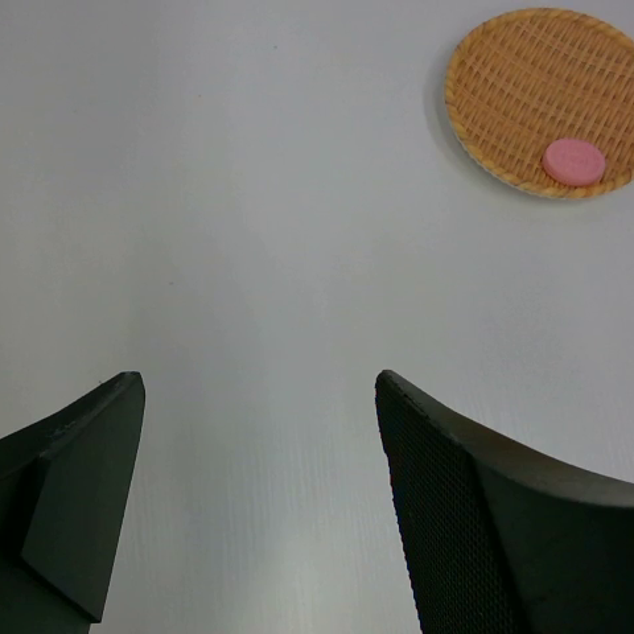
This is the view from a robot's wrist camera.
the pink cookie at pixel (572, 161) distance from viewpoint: 39.6 cm
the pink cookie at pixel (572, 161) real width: 4.5 cm
